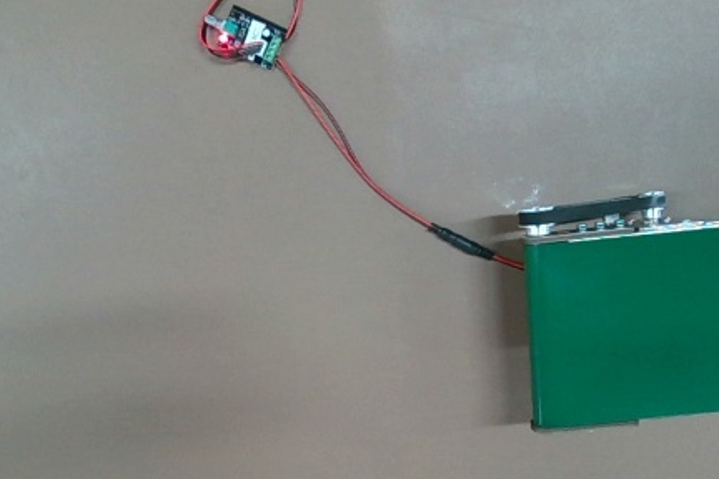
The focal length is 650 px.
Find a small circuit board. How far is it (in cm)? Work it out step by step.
Location: (250, 30)
Endpoints: (220, 23), (279, 50)
Span in pixels = sqrt((279 - 220)**2 + (50 - 23)**2) = 65 px
Actual span ~ 5.2 cm
Distance = focal length * actual span / span in pixels = 650 * 5.2 / 65 = 52.0 cm
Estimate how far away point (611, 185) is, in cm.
54.6
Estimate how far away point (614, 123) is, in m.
0.536
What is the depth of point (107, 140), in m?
0.554
